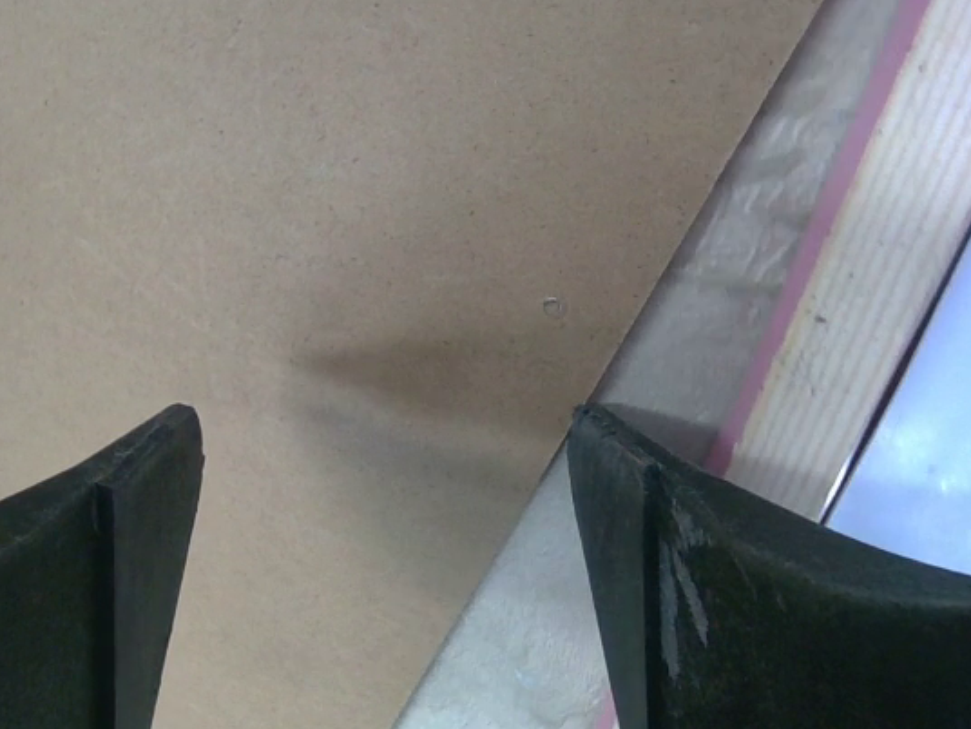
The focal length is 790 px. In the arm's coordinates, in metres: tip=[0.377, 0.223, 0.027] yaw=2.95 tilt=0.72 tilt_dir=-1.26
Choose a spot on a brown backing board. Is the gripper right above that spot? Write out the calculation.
Brown backing board: at (80, 158)
Where the gripper would land: (406, 399)
Error right in the image ≈ -0.074 m
Error up in the image ≈ 0.047 m
Image right, in the arm's axes = (cos(yaw), sin(yaw)) = (cos(2.95), sin(2.95)) = (-0.982, 0.190)
Image up, in the arm's axes = (-sin(yaw), cos(yaw)) = (-0.190, -0.982)
Move = error right × image right + error up × image up = -0.074 × (-0.982, 0.190) + 0.047 × (-0.190, -0.982) = (0.064, -0.060) m
New position = tip + move = (0.377, 0.223) + (0.064, -0.060) = (0.441, 0.163) m
Distance to move = √(0.064² + (-0.060)²) = 0.088 m
Lined up (within 0.02 m)? 0.088 ≥ 0.02, so no
